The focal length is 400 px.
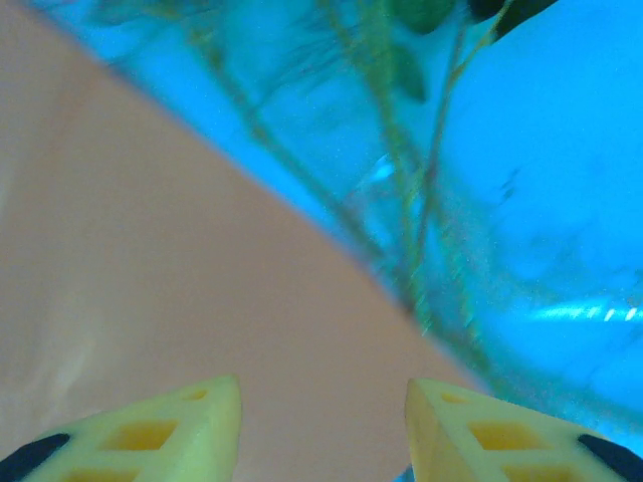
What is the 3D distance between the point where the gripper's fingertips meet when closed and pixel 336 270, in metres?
0.123

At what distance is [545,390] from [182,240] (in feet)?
0.695

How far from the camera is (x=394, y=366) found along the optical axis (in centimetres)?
21.4

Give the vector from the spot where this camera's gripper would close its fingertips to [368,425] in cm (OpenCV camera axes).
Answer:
(2.6, 6.5, 12.8)

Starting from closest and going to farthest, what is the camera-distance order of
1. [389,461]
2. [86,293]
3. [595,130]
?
[595,130]
[389,461]
[86,293]

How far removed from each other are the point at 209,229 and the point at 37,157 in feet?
0.391

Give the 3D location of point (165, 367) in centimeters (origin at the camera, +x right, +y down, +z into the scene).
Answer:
(-9.5, 7.4, 23.9)

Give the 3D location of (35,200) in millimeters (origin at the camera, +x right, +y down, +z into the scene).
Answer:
(-177, -27, 242)

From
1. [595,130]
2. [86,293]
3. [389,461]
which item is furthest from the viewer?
[86,293]

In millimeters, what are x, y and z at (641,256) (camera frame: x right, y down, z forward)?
(153, 6, 187)

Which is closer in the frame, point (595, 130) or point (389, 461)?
point (595, 130)

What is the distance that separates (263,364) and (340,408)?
0.164 feet

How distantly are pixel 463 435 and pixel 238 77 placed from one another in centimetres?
20.3

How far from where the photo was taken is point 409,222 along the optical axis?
205 mm

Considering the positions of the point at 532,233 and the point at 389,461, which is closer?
the point at 532,233

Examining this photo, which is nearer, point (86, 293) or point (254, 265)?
point (254, 265)

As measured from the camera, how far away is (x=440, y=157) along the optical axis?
0.199 m

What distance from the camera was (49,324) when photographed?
25.0 cm

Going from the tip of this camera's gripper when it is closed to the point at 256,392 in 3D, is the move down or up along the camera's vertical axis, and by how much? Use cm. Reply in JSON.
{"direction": "down", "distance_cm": 5.0}

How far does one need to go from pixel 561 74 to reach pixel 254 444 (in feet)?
0.840

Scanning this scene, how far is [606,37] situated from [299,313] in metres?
0.199

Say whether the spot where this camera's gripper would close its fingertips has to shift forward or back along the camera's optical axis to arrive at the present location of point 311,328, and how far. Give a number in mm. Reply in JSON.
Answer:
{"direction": "forward", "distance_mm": 127}

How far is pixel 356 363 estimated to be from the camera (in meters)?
0.218

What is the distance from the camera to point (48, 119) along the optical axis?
0.770 ft

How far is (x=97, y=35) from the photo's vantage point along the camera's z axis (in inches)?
8.81

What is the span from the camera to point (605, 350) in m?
0.195

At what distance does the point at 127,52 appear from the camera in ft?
0.727
